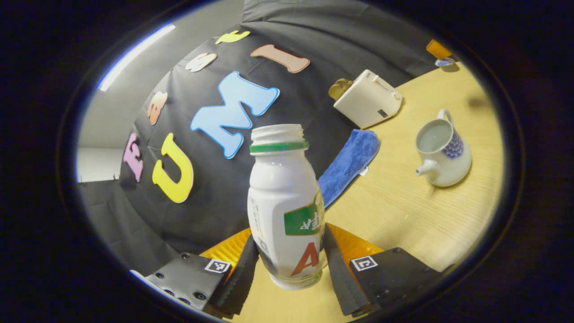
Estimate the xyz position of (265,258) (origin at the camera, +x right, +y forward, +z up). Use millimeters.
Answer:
(-19, 95, -90)

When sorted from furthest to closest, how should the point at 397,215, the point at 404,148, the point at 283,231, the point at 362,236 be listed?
the point at 404,148 > the point at 362,236 > the point at 397,215 > the point at 283,231

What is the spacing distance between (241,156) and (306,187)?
0.544 m

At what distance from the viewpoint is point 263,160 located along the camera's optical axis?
0.087m

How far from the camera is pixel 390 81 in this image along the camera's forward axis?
54.5cm

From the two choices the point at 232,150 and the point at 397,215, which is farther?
the point at 232,150

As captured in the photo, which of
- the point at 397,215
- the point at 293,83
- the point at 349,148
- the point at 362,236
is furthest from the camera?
the point at 293,83

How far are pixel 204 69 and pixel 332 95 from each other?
75.3cm

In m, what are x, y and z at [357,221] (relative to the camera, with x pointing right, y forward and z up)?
(0.141, 0.246, -0.133)

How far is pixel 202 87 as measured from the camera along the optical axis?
57.2cm

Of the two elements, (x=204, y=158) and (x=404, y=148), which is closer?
(x=404, y=148)

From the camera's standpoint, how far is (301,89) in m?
0.566

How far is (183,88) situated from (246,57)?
1.400 ft

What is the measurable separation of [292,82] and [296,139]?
0.628 m

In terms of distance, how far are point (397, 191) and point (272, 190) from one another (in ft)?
0.795

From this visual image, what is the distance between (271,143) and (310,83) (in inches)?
25.21

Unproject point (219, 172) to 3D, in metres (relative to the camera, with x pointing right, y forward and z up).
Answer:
(-0.304, 0.590, -0.045)

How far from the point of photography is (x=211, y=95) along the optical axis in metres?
0.572

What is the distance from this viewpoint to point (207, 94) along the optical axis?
0.572 metres

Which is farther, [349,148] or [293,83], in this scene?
[293,83]

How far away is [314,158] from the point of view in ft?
1.926

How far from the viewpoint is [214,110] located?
1.879 ft

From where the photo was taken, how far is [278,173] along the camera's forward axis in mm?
83
